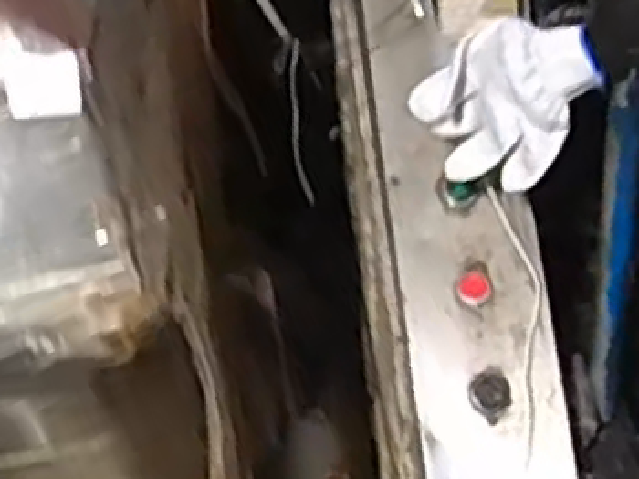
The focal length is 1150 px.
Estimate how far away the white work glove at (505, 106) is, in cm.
85.6
